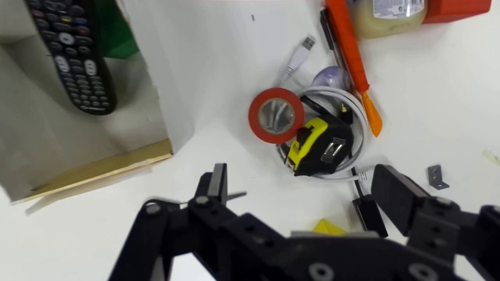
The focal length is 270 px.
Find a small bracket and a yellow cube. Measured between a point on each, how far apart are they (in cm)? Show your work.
Small bracket: at (437, 178), depth ~ 35.8 cm
Yellow cube: at (327, 227), depth ~ 35.9 cm
Difference in the image plane ~ 16.1 cm
Depth difference = 35.9 - 35.8 = 0.1 cm
Distance = sqrt(difference in the image plane**2 + depth difference**2) = sqrt(16.1**2 + 0.1**2) = 16.1 cm
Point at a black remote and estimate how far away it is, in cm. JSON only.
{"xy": [79, 66], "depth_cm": 26.0}
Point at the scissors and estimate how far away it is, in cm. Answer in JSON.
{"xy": [236, 196], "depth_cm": 37.1}
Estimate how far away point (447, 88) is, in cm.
33.3
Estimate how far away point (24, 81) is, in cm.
33.3
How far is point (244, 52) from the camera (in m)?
0.327
